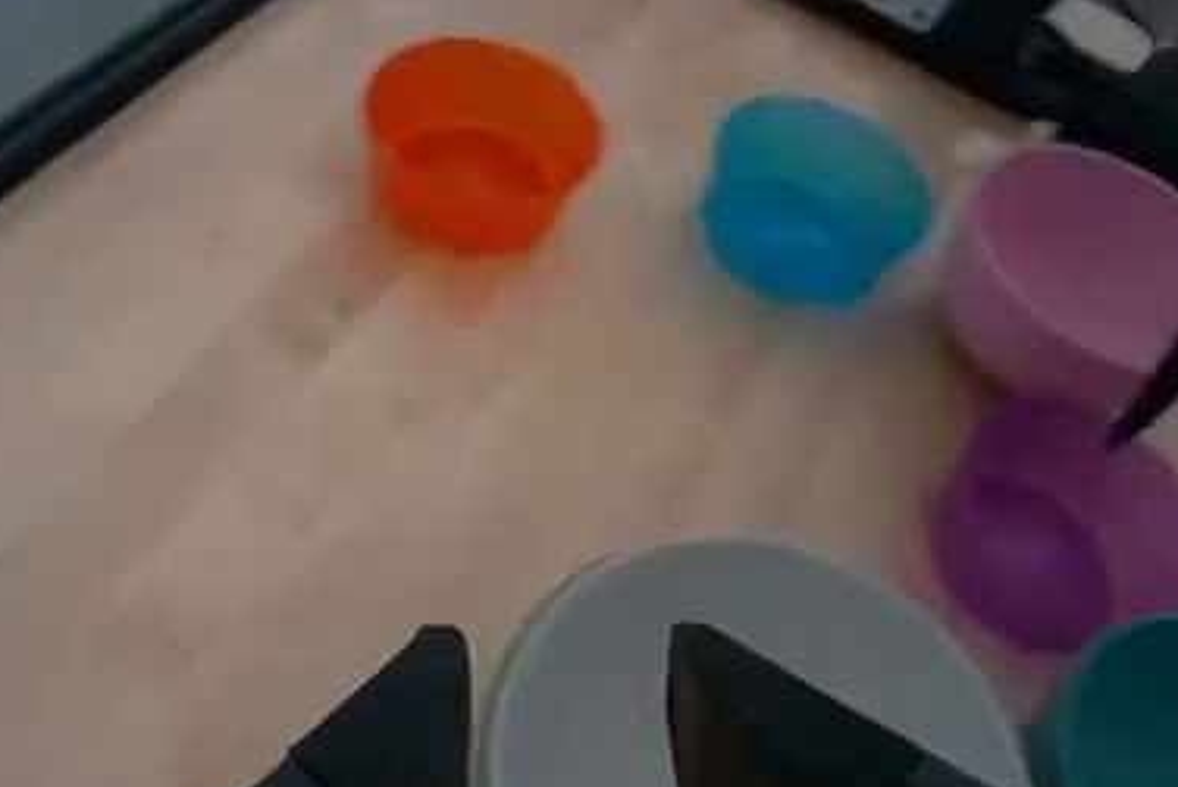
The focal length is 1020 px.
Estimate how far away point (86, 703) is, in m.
0.361
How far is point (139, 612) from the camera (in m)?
0.381
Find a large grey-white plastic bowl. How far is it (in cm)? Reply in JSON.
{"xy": [581, 766], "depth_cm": 34.8}
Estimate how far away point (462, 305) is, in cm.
48.9
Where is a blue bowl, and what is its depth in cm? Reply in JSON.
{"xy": [816, 199], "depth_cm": 53.5}
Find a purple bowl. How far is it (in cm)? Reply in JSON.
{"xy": [1066, 528], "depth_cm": 48.3}
